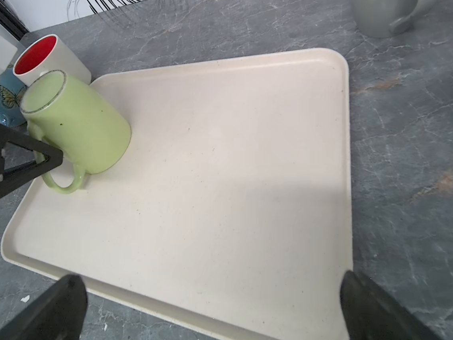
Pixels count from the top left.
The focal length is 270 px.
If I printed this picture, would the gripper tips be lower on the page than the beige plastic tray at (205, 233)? yes
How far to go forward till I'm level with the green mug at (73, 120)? roughly 0.192 m
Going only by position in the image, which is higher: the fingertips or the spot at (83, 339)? the fingertips
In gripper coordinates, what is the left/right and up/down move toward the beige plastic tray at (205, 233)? 0.008 m left and 0.099 m down
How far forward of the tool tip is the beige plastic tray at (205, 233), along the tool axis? roughly 0.120 m
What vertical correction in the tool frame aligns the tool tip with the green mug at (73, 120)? 0.025 m down
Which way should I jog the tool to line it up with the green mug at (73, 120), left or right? left
